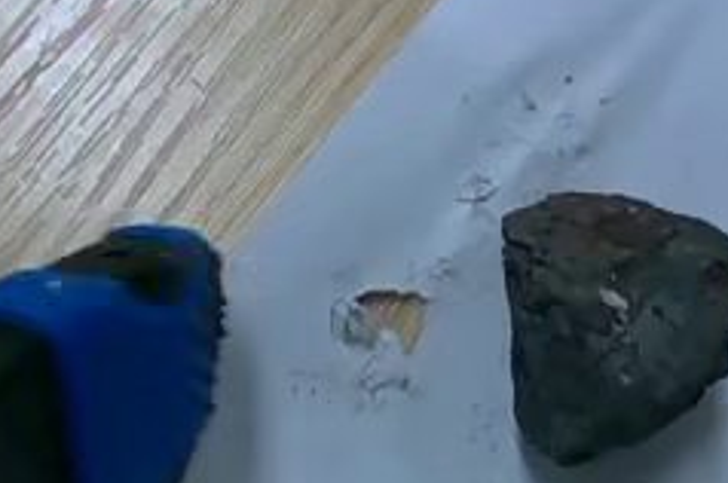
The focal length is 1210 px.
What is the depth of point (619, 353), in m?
0.112
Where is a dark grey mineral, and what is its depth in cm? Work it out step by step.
Position in the image: (625, 301)
Edge pixels: (617, 196), (634, 440)
Size in pixels = sqrt((634 - 617)**2 + (440 - 196)**2) = 245 px
Real size ~ 2.5 cm
Depth = focal length * real size / size in pixels = 1210 * 2.5 / 245 = 12.3 cm
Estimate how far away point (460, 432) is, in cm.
12.7
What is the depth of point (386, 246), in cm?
13.0
